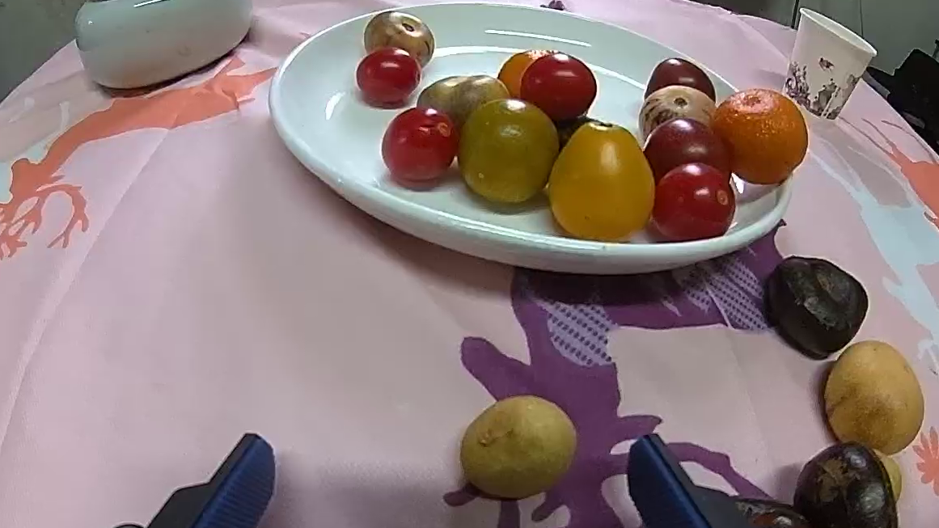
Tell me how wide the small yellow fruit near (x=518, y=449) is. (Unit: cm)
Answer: 2.9 cm
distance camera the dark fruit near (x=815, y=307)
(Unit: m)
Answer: 0.150 m
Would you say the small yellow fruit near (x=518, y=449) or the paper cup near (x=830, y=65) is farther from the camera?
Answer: The paper cup
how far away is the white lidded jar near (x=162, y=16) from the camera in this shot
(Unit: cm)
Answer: 23.8 cm
